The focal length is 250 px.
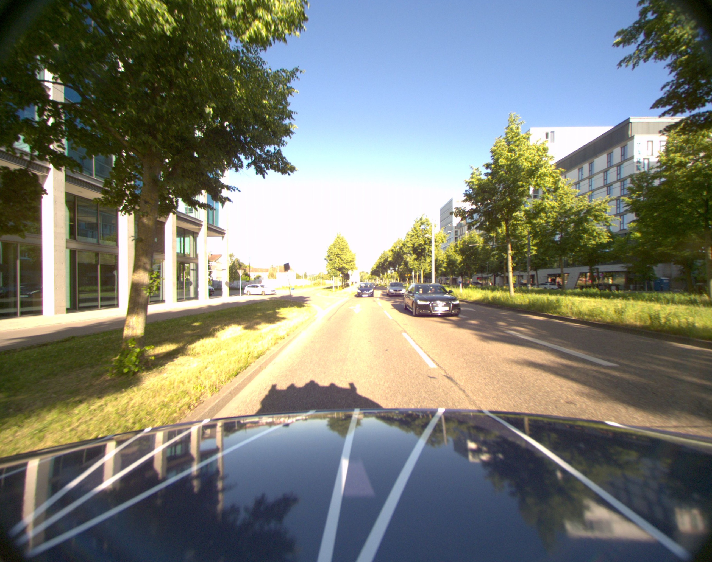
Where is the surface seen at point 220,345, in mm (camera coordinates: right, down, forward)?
(-3546, 1596, 6487)

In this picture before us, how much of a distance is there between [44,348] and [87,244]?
12.4 meters

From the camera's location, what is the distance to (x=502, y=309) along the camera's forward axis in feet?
42.4

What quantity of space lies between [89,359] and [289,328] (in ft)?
15.0

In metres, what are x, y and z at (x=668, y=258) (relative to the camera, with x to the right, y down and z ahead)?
(29.24, -2.42, 23.49)

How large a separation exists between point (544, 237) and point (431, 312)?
72.0 ft

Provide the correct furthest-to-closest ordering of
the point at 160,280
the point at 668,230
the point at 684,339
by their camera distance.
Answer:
the point at 160,280
the point at 668,230
the point at 684,339

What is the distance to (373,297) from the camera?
86.7 ft

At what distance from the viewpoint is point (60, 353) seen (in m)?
5.97

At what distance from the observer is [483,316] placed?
1191 cm

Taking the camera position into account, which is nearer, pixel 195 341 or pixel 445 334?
pixel 195 341

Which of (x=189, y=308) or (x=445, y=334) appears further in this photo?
(x=189, y=308)

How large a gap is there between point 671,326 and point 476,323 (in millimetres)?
5018

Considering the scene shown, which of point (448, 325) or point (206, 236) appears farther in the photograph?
point (206, 236)

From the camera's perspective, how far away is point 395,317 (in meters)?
11.7

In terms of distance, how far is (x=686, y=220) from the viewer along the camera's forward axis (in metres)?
14.2

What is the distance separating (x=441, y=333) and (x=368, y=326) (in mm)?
2638

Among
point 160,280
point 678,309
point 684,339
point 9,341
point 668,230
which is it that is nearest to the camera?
point 684,339

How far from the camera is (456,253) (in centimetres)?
4374

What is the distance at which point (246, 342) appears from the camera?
6.56 m

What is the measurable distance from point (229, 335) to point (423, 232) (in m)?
32.1

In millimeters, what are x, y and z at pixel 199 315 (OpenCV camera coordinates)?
(-8420, 1710, 13317)

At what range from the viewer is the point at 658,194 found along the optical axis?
51.4ft
